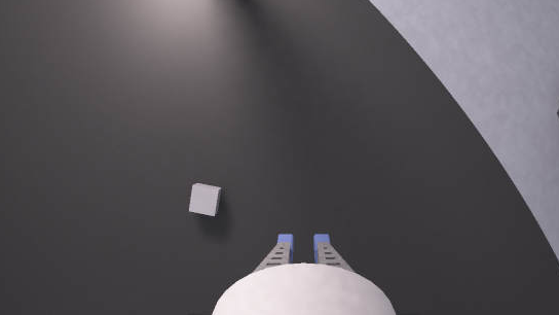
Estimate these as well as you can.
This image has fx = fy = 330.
How far is the block at (205,199) laterally from where the fingertips are? Reply in plain English. Answer: Estimate: 118 mm to the left.
If the gripper were to line up with the spot at pixel (155,169), would it shift left or right? Reply in plain English. Answer: Confirmed: left.
Is the spot at pixel (254,113) leftward or rightward of the gripper? Reply in plain English. Answer: Left.
Which way, and how far, should the hand shift sideways to be centered on the spot at pixel (187,195)? Reply in plain English. Answer: Approximately 150 mm to the left.
What depth would a depth sensor at the camera report for the block at (205,199)? Reply in plain English. Answer: Roughly 373 mm.
